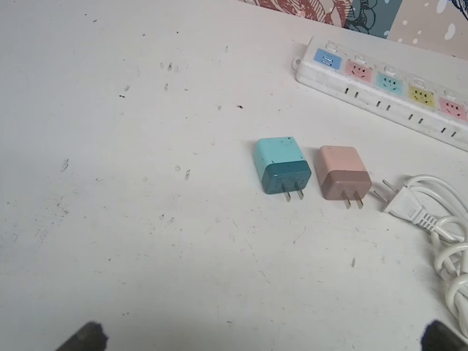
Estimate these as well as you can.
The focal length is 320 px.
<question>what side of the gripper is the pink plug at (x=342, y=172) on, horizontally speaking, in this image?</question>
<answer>right</answer>
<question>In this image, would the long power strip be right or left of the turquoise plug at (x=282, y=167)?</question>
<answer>right</answer>
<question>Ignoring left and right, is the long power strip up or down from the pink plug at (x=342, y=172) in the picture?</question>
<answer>up</answer>
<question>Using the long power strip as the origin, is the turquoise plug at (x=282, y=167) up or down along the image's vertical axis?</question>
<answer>down</answer>
